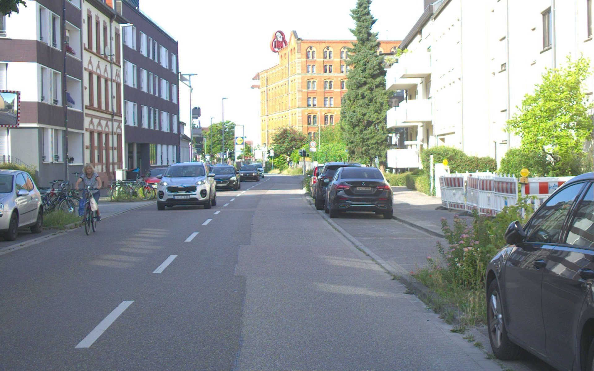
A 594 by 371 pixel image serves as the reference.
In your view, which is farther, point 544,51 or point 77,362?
point 544,51

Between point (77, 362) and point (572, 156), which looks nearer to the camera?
point (77, 362)

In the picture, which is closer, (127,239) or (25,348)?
(25,348)

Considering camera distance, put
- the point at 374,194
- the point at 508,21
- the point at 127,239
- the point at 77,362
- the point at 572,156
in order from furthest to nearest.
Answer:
the point at 508,21 > the point at 374,194 > the point at 572,156 > the point at 127,239 > the point at 77,362

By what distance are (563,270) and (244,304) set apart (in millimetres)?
5615

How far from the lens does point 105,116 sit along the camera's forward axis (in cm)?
6366

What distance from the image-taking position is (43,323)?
1023 cm

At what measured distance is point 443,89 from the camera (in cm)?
6019

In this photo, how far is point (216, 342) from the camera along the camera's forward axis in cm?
901

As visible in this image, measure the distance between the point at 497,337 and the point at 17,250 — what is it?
516 inches

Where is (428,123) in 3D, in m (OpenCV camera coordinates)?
(8.68, -3.76, 69.14)

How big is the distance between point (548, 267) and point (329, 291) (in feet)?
20.0

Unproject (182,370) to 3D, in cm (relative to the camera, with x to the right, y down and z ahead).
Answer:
(-83, 138, 782)

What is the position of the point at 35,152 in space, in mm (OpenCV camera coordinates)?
(-11969, -1335, 48869)

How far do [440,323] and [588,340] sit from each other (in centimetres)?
449

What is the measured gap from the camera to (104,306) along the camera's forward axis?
11376mm

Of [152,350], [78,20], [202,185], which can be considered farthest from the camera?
[78,20]

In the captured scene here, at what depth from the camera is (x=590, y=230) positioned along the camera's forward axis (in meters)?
6.21

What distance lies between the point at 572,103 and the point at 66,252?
46.0ft

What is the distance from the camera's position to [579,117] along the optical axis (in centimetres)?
2723

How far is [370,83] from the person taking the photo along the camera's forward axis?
78.0m

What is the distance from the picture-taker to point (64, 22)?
5441 centimetres

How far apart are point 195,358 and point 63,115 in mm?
45687
